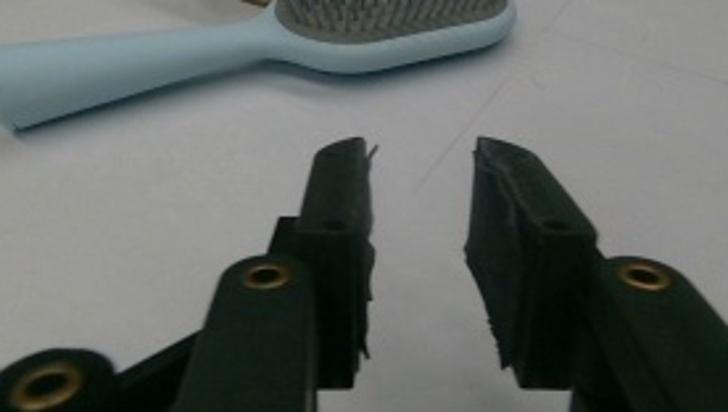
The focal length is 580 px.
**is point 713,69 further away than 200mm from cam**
Yes.

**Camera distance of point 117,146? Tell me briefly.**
207mm from the camera.

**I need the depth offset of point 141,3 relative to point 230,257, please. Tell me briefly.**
The gap is 113mm.

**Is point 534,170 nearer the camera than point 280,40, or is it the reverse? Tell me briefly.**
Closer: point 534,170

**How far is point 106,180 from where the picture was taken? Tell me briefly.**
Its depth is about 194mm.

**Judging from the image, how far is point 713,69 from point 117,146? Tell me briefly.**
That's roughly 252mm.

